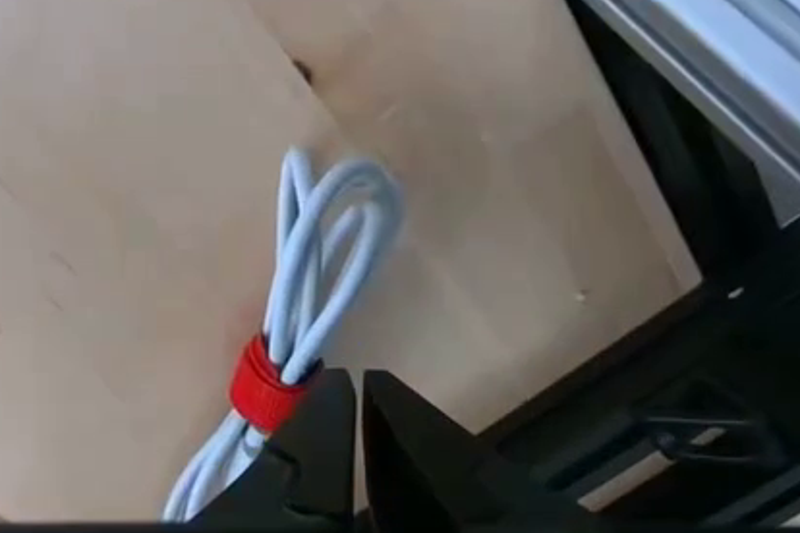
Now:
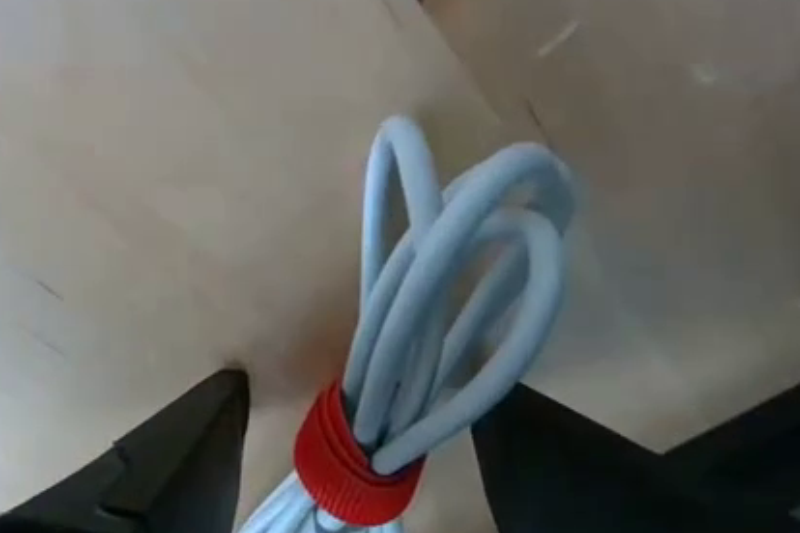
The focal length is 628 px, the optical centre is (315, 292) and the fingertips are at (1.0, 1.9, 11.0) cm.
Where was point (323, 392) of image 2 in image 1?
[250, 342]
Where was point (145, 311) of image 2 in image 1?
[132, 278]
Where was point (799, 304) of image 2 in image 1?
[573, 294]
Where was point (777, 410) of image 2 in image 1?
[584, 372]
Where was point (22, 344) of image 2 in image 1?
[41, 302]
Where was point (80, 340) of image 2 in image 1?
[83, 300]
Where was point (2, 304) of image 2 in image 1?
[34, 271]
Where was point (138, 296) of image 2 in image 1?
[128, 267]
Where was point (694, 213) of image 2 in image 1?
[492, 226]
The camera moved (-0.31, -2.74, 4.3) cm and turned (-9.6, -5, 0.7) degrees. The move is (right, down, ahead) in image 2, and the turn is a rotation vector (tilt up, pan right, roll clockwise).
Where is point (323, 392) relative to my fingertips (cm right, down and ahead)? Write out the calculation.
Same point in image 1: (250, 342)
Lens distortion: small
Corrected for the turn = (250, 342) rotated by (9.6, 5, -0.7) degrees = (305, 237)
Parallax in y = 237 - 392 = -155 px
Pixels from centre = 237 - 292 = -55 px
Depth = (focal length · move down - pixels from centre · move ahead) / parallax = (628 · (-2.74) - (-55) · 4.3) / (-155) = (-1720.72 - (-236.5)) / (-155) = -1484.22 / (-155) = 9.6 cm
Right of the camera = (x - centre x) · depth / focal length = (323 - 315) · 9.6 / 628 = 0.1 cm
Down from the camera = (y - centre y) · depth / focal length = (392 - 292) · 9.6 / 628 = 1.5 cm
From the fingertips = (right, down, depth) - fingertips = (0.1, 1.5, 9.6) - (1.0, 1.9, 11.0) = (-0.9, -0.4, -1.4) cm
Would closing now pinch that exact spot? yes
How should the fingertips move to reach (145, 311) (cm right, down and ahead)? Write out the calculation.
Same point in image 1: (132, 278)
Lens distortion: small
Corrected for the turn = (132, 278) rotated by (9.6, 5, -0.7) degrees = (187, 175)
Parallax in y = 175 - 311 = -136 px
Pixels from centre = 175 - 292 = -117 px
Depth = (focal length · move down - pixels from centre · move ahead) / parallax = (628 · (-2.74) - (-117) · 4.3) / (-136) = (-1720.72 - (-503.1)) / (-136) = -1217.62 / (-136) = 9.0 cm
Right of the camera = (x - centre x) · depth / focal length = (145 - 315) · 9.0 / 628 = -2.4 cm
Down from the camera = (y - centre y) · depth / focal length = (311 - 292) · 9.0 / 628 = 0.3 cm
From the fingertips = (right, down, depth) - fingertips = (-2.4, 0.3, 9.0) - (1.0, 1.9, 11.0) = (-3.4, -1.6, -2.0) cm
Would closing now pinch that exact spot? no
